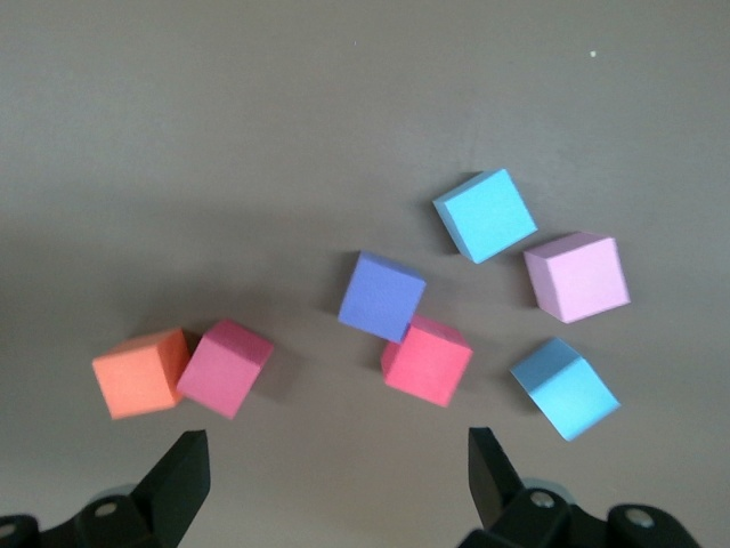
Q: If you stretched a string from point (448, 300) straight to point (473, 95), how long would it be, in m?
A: ~0.197 m
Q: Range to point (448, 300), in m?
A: ~0.446 m
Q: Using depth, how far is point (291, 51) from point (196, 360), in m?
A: ~0.293 m
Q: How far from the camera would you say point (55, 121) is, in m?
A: ~0.415 m
